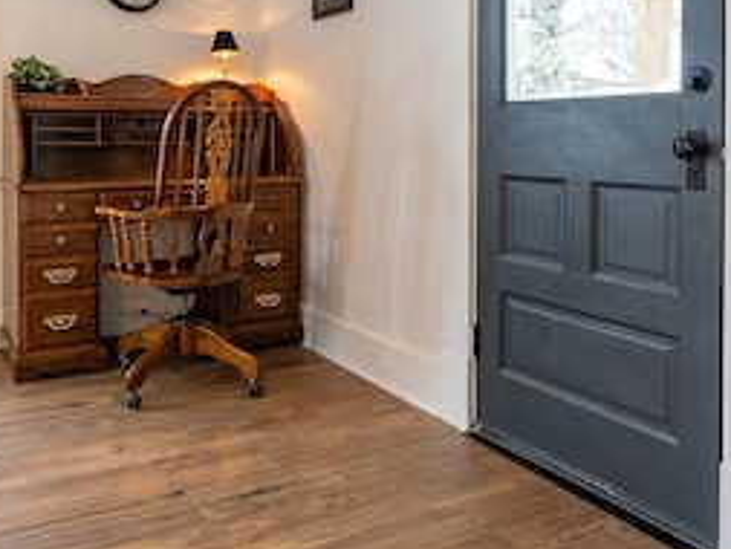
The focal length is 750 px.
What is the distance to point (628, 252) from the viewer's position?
6.53 ft

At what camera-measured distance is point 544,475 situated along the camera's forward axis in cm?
229

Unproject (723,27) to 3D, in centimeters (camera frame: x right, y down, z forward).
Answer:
(78, -55, 168)

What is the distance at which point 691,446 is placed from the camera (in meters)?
1.92

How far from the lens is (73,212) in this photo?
285 cm

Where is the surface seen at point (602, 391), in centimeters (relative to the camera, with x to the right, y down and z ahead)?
(60, 28, 213)

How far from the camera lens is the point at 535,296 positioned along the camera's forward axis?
230 centimetres

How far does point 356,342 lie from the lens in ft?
10.2

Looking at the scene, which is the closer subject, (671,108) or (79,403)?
(671,108)

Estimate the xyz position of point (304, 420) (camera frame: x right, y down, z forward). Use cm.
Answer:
(-22, 45, 258)

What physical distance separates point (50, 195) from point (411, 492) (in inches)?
67.3

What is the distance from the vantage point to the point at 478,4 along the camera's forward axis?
2325 mm

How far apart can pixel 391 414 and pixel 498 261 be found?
66 cm

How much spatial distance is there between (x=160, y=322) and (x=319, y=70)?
1279 mm

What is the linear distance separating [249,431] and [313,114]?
4.80 feet

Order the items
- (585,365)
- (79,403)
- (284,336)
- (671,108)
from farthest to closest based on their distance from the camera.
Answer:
(284,336), (79,403), (585,365), (671,108)

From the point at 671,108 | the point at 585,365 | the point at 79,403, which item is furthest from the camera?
the point at 79,403

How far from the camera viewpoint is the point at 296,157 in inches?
135

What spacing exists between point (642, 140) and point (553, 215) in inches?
14.5

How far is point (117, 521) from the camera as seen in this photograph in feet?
6.22

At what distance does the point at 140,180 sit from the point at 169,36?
2.72 feet

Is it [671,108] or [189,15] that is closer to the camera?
[671,108]

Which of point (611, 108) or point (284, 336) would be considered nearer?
point (611, 108)
